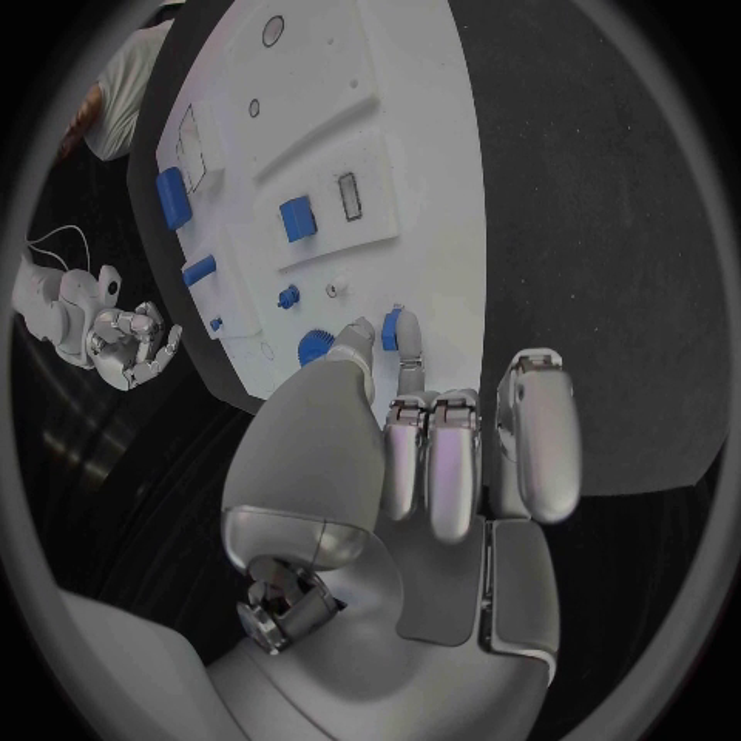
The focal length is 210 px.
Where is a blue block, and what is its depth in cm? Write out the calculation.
Pixel: (300, 223)
Endpoints: (292, 199), (303, 236)
Apparent span = √((303 - 292)² + (236 - 199)²) = 39 px
Actual span ≈ 2.2 cm
Distance = focal length · actual span / apparent span = 210 · 2.2 / 39 = 11.8 cm
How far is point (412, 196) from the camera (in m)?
0.105
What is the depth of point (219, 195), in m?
0.151
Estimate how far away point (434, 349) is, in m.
0.154
